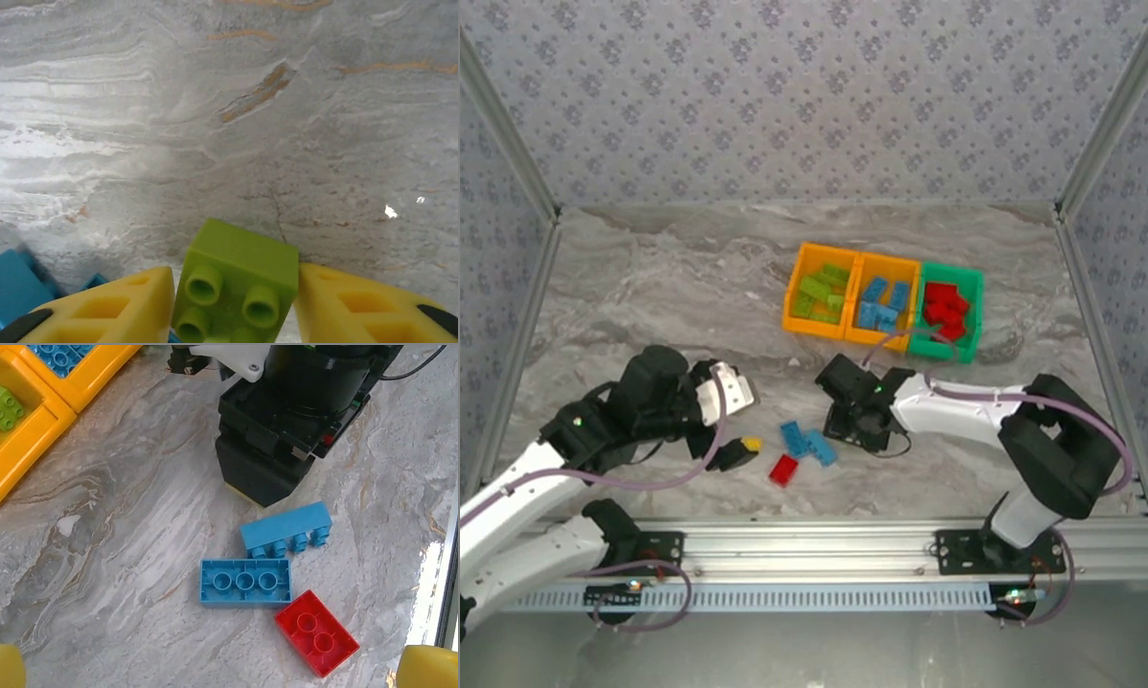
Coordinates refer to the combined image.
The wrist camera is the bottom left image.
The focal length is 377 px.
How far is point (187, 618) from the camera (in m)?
0.281
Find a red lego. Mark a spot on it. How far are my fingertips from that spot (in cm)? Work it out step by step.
Where the fingertips would meet: pixel (209, 667), depth ≈ 9.3 cm
Red lego: pixel (316, 632), depth ≈ 24.7 cm
Ahead = object depth - fingertip depth = 24.7 - 9.3 = 15.4 cm
Right of the fingertips ≈ 7.3 cm
Down from the fingertips ≈ 3.5 cm
Distance = √(ahead² + right² + down²) = √(15.4² + 7.3² + 3.5²) = 17.4 cm
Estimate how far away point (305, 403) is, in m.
0.209
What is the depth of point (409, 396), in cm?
33.4
